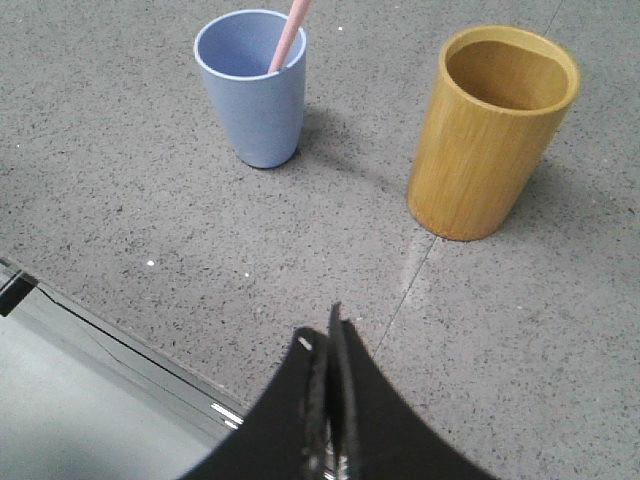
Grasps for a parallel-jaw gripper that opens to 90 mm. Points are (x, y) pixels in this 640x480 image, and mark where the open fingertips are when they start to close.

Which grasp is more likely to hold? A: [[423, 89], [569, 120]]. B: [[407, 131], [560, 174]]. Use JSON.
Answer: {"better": "A", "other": "slips"}

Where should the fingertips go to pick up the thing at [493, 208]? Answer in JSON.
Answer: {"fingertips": [[426, 84], [568, 124]]}

